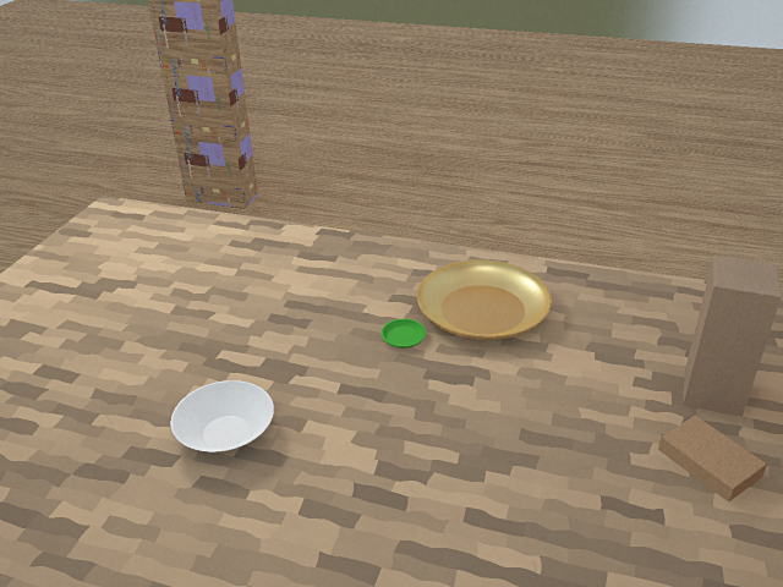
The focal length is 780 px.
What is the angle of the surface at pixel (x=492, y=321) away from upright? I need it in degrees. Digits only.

90

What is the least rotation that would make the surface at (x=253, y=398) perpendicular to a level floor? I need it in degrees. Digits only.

46

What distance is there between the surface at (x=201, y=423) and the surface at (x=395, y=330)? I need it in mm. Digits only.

279

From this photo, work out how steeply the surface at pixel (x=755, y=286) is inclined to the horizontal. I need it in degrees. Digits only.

2

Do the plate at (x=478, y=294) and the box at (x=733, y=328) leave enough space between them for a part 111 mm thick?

Yes.

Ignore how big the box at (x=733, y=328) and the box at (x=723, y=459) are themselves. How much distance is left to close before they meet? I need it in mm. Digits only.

35

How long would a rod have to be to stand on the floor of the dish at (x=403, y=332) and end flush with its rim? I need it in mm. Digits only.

7

